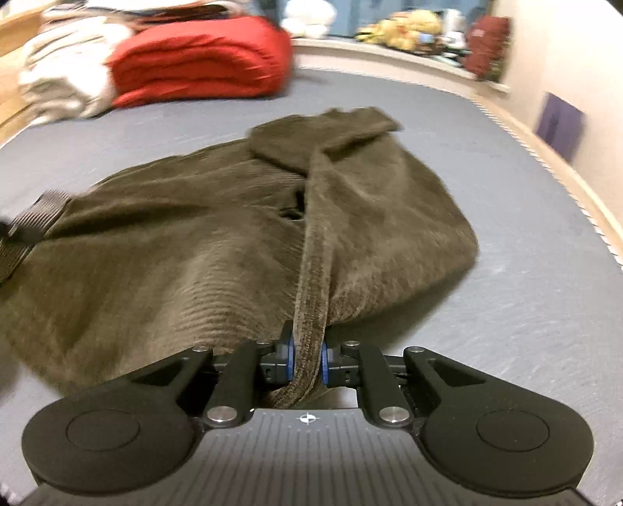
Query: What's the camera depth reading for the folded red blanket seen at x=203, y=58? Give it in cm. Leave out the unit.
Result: 60.5
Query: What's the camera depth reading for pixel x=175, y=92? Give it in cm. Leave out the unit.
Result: 69.1
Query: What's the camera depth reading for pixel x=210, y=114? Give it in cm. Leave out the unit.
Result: 64.5
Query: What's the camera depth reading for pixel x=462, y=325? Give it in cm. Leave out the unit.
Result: 27.4
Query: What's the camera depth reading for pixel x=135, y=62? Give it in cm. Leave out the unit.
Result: 58.7
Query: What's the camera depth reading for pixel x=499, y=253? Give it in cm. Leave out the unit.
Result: 35.7
